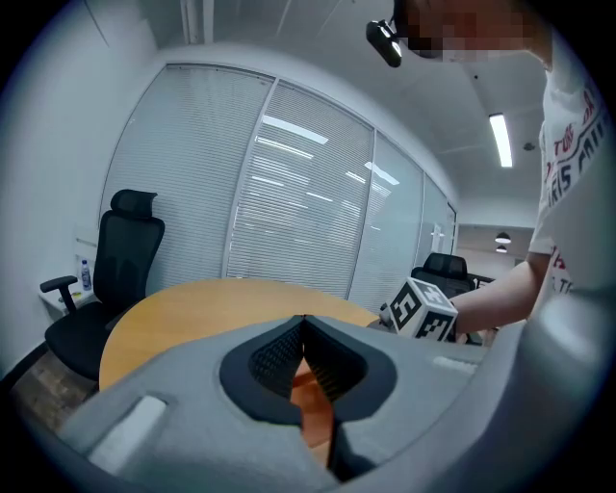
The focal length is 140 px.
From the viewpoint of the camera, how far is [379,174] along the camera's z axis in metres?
1.382

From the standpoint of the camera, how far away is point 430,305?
13.1cm

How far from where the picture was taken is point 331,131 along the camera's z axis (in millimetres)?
1127

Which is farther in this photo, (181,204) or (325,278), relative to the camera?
(325,278)

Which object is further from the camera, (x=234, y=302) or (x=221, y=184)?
(x=221, y=184)

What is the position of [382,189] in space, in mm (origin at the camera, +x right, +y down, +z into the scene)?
(815, -601, 1414)

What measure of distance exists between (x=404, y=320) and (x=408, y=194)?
2.025 m

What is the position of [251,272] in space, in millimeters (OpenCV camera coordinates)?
(-406, 208, 1012)

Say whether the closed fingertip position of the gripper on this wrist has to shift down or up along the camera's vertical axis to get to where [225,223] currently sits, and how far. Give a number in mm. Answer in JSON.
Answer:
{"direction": "up", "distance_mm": 196}

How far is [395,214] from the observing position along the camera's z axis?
5.006 feet

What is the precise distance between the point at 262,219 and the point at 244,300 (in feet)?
1.956

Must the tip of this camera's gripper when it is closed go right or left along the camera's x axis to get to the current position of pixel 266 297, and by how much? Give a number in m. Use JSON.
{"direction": "left", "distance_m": 0.216}

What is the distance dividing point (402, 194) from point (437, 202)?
3.781ft

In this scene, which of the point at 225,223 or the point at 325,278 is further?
the point at 325,278

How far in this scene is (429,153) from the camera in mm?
1785

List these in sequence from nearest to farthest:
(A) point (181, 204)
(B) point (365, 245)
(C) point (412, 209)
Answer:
1. (A) point (181, 204)
2. (B) point (365, 245)
3. (C) point (412, 209)

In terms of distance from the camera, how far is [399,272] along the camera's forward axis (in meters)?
1.674

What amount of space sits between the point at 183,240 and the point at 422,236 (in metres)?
2.732

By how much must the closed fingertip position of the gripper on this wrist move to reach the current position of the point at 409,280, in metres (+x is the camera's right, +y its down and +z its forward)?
(0.140, -0.001, 0.072)

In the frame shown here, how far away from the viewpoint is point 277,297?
2.373ft

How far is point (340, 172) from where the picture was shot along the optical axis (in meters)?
1.201

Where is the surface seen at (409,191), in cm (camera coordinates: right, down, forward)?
(134.3, -70.4, 161.5)

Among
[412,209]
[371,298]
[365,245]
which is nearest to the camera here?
[365,245]

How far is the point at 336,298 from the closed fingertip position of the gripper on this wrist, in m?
0.835

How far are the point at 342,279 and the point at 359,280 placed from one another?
0.723 feet

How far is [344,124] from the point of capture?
1.167 m

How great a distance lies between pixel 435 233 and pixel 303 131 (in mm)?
2539
